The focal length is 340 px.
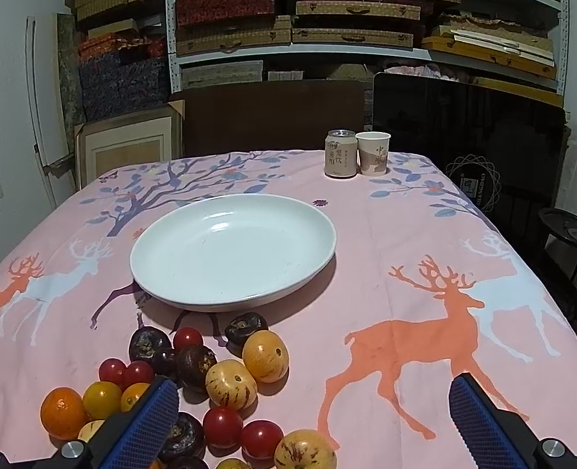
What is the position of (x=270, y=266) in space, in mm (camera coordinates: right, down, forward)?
(-21, 38, 407)

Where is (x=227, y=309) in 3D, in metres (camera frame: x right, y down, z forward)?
(-0.060, 0.073, 0.322)

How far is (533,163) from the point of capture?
1331 millimetres

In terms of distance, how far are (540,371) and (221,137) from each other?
152.7cm

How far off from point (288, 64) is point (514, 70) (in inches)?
43.04

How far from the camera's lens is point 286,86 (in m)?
1.44

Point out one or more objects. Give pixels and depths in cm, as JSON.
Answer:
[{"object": "empty white plate", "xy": [234, 250], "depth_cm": 44.3}, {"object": "tablecloth", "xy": [423, 458], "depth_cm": 18.8}]

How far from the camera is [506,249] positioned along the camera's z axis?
0.41 meters

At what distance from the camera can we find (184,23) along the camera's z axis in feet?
4.06

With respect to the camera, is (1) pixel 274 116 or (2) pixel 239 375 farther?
(1) pixel 274 116

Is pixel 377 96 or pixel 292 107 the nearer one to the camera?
pixel 377 96

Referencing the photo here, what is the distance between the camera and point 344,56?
1425 millimetres

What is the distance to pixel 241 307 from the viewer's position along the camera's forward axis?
1.053 ft

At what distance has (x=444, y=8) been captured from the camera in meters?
1.32

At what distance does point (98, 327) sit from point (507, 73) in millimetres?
1791

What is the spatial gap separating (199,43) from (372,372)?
1578 millimetres

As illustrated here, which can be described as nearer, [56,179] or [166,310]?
[166,310]

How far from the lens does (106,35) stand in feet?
4.63
